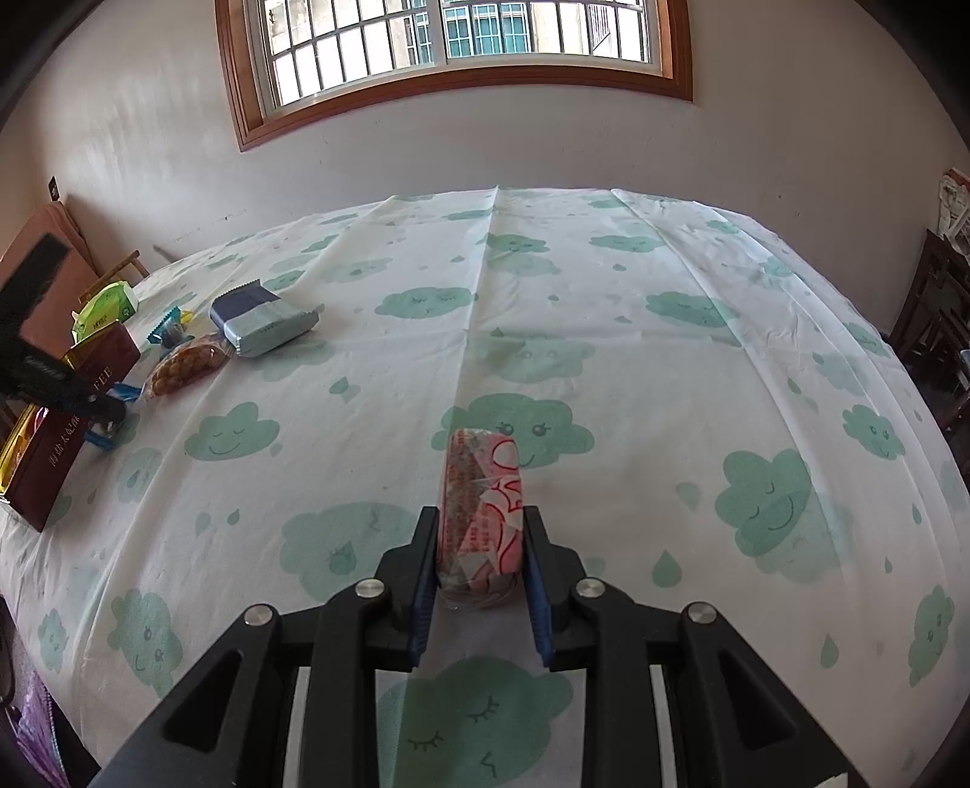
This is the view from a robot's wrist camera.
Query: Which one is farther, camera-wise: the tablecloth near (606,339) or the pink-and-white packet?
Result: The tablecloth.
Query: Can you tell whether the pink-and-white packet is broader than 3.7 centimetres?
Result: No.
